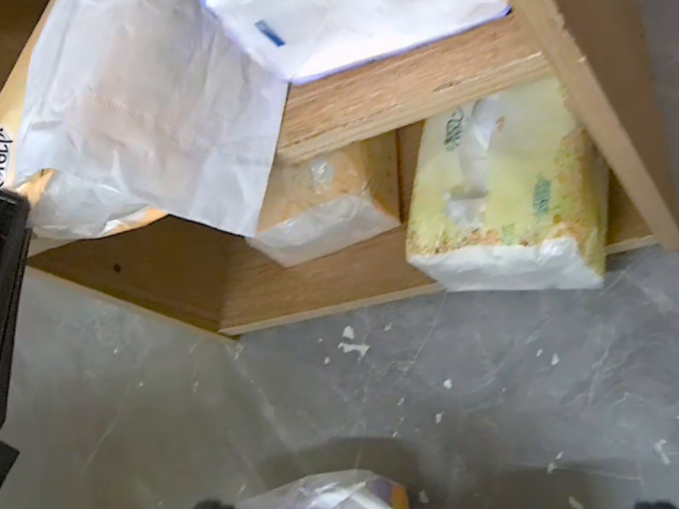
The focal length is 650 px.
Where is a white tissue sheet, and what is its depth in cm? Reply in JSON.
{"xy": [154, 112], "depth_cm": 23.7}
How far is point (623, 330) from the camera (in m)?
0.329
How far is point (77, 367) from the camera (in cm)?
52.5
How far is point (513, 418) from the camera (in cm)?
33.8
